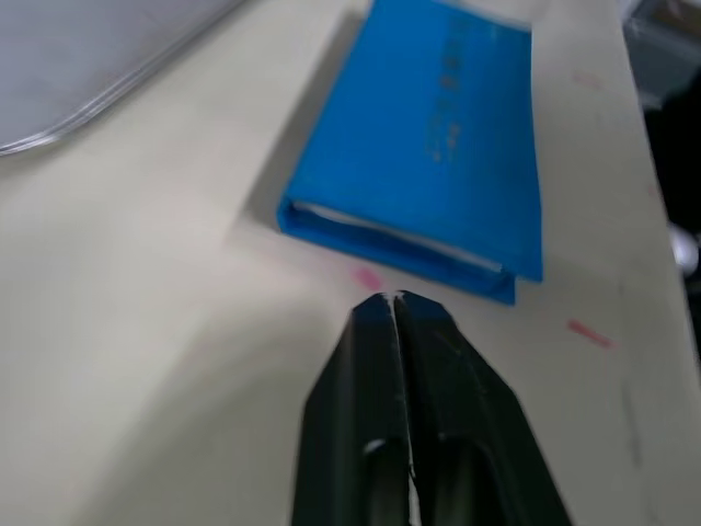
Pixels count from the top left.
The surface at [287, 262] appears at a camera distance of 138 millimeters.
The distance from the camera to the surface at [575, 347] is 146 millimeters.
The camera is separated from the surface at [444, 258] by 138 millimeters.
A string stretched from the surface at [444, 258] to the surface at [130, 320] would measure 94 millimeters.
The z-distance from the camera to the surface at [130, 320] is 115 millimeters.
